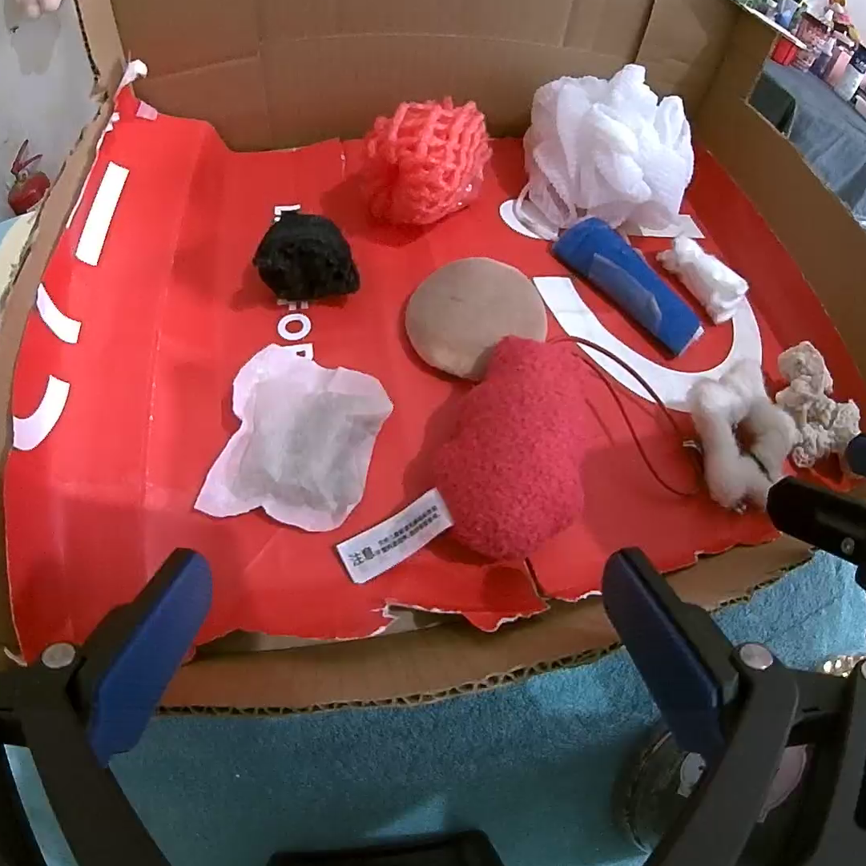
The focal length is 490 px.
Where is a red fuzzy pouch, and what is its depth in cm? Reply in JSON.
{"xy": [513, 452], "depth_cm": 13.3}
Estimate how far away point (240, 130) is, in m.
0.226
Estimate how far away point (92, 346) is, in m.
0.144
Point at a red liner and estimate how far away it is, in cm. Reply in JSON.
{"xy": [125, 420], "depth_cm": 14.1}
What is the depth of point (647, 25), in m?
0.188
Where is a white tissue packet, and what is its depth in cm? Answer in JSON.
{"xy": [297, 440], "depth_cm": 15.0}
